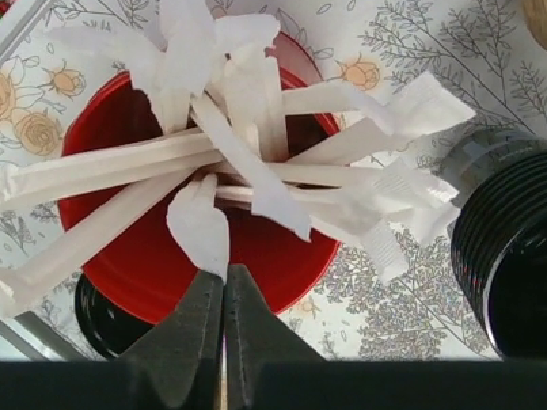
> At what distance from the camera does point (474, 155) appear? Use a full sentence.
Point (474, 155) sits 31.9cm from the camera.
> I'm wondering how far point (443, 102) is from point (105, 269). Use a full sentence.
The 3D distance between point (105, 269) and point (443, 102) comes to 15.3cm.
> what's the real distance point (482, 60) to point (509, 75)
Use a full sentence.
distance from point (482, 60) to point (509, 75) is roughly 1.8cm
